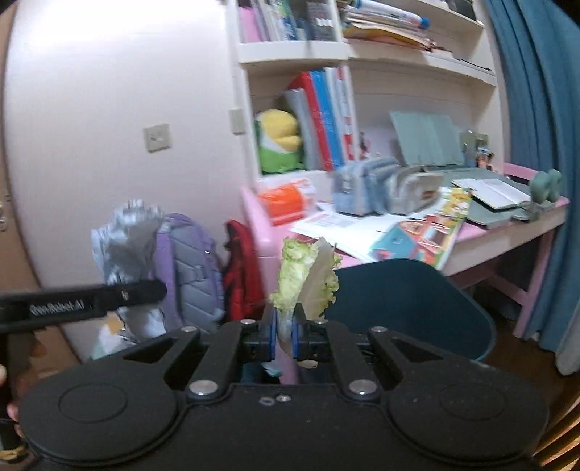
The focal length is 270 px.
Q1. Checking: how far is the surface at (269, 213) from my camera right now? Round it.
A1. approx. 61 centimetres

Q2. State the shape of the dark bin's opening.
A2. It is a rectangle with rounded corners.

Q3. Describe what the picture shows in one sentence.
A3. A black gripper holds a pale green, leafy-looking item over a dark bin in a room with a cluttered pink desk, white shelves, bags against the wall and a blue curtain.

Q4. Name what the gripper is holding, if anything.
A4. A crinkly, pale green leaf-like item

